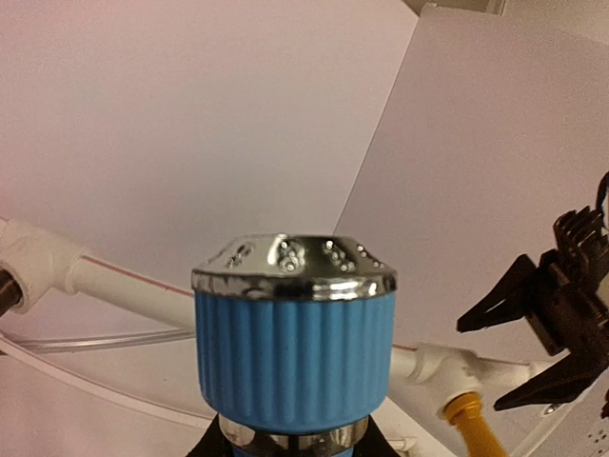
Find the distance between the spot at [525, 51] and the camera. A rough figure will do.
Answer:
54cm.
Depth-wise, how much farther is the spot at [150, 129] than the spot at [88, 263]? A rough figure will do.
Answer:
32cm.
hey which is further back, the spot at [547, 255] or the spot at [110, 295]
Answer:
The spot at [547, 255].
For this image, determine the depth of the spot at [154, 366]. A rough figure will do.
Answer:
56cm.
